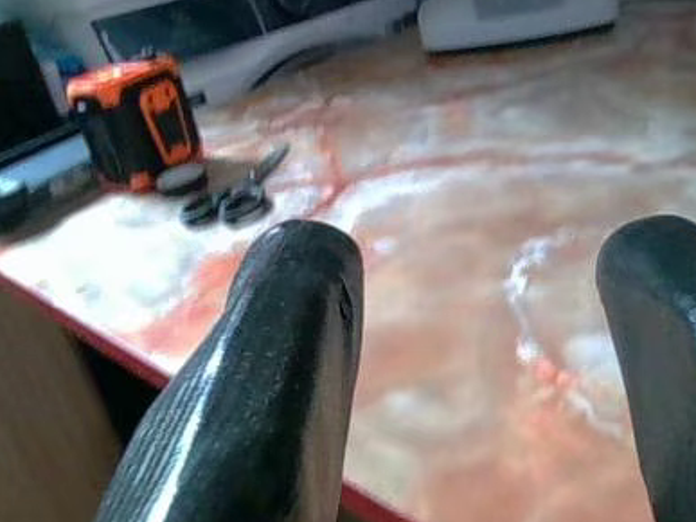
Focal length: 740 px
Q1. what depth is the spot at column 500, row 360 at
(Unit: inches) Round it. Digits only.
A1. 13

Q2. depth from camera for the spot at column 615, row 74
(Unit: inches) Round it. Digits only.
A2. 25

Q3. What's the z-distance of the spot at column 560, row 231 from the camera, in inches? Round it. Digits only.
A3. 16

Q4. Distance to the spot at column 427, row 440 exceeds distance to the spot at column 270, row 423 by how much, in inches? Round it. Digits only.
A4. 9

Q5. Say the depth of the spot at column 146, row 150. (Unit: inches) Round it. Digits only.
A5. 24

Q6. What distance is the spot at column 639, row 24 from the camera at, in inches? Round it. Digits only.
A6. 31

